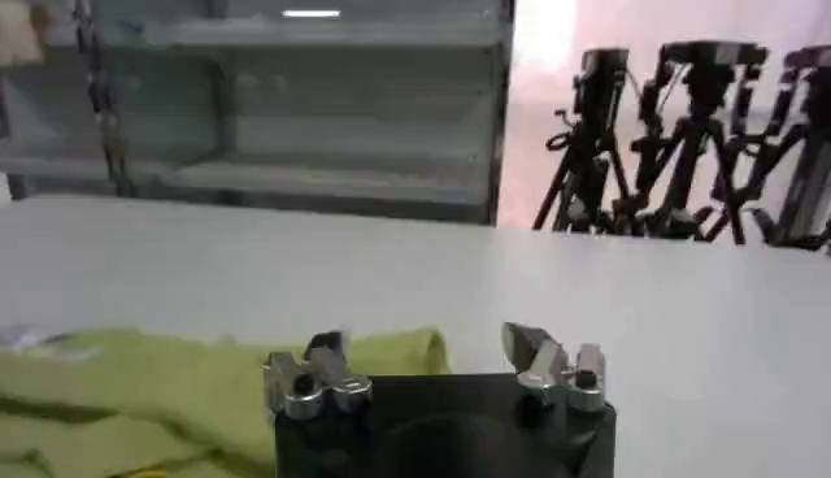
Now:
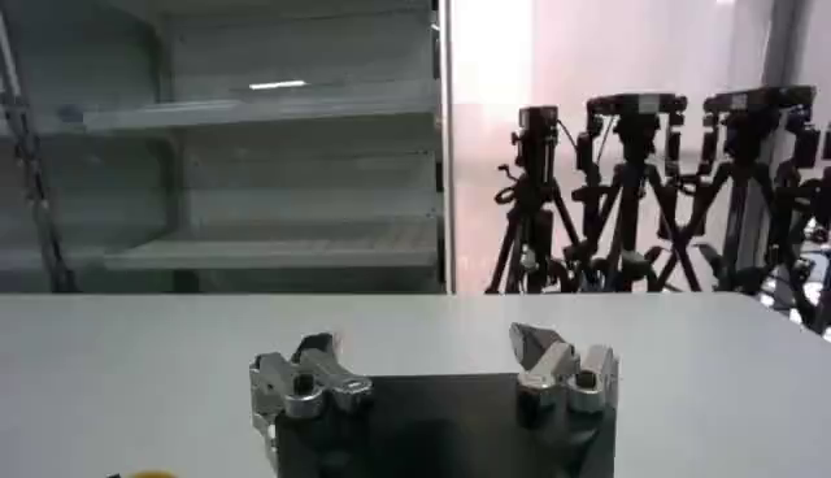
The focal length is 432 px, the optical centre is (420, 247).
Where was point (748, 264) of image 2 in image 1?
[802, 231]
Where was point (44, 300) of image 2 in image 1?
[125, 206]
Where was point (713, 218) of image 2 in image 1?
[773, 183]
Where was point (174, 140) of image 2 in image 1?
[223, 61]
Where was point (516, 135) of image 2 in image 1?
[578, 79]
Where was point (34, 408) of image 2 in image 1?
[148, 295]
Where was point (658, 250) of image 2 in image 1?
[709, 210]
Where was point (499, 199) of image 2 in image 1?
[550, 145]
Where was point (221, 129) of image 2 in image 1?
[272, 52]
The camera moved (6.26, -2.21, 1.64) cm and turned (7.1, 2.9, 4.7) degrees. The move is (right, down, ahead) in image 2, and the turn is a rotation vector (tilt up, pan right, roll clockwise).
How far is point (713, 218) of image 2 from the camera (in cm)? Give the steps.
Same point in image 1: (773, 183)
Lens distortion: small
With the camera's turn undone = (773, 183) rotated by (-7.1, -2.9, -4.7) degrees = (730, 212)
Shift in x = 730 − 713 = 17 px
Pixels from centre = 730 − 420 = 310 px
Depth = (focal length × move right − pixels from centre × move ahead) / shift = (432 × 6.26 − 310 × 1.64) / 17 = (2704.32 − 508.4) / 17 = 2195.92 / 17 = 129.2 cm
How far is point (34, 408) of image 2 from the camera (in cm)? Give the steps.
Same point in image 1: (148, 295)
Lens distortion: small
With the camera's turn undone = (148, 295) rotated by (-7.1, -2.9, -4.7) degrees = (116, 378)
Shift in x = 116 − 34 = 82 px
Pixels from centre = 116 − 420 = -304 px
Depth = (focal length × move right − pixels from centre × move ahead) / shift = (432 × 6.26 − (-304) × 1.64) / 82 = (2704.32 − (-498.56)) / 82 = 3202.88 / 82 = 39.1 cm
